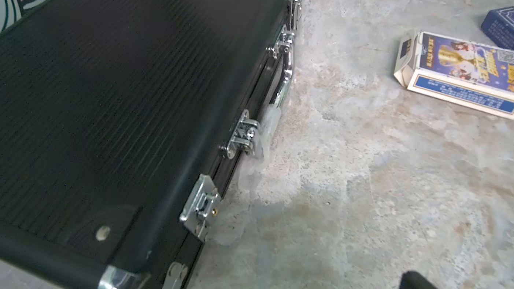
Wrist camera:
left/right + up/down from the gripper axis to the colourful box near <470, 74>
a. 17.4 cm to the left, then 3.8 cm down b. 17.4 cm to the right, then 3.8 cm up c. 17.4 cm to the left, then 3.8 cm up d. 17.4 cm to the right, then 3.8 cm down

b.

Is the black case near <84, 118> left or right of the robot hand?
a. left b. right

a.

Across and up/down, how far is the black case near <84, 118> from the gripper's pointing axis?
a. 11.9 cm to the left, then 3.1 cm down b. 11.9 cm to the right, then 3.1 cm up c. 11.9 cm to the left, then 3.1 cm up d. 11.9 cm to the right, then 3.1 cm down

c.

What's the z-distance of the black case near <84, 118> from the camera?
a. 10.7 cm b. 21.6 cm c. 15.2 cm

c.

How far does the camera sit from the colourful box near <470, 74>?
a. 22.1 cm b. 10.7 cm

a.

